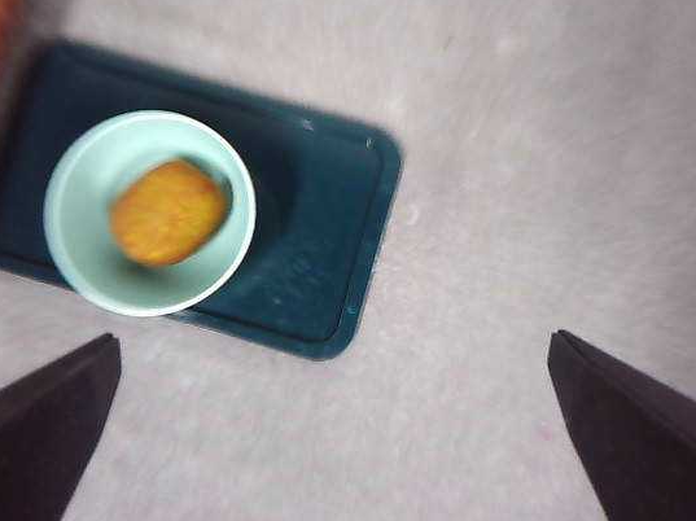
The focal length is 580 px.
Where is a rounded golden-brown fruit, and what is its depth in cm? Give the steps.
Position in the image: (173, 209)
Edges: (127, 254), (205, 175)
Span in pixels = sqrt((205 - 127)^2 + (254 - 175)^2) = 111 px
Physical span ≈ 6.8 cm
Distance from the camera = focal length * physical span / span in pixels = 580 * 6.8 / 111 = 35.5 cm
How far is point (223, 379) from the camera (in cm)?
39.0
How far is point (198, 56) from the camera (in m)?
0.42
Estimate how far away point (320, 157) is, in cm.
40.6
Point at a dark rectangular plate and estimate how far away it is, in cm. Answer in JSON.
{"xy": [325, 170], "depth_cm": 40.4}
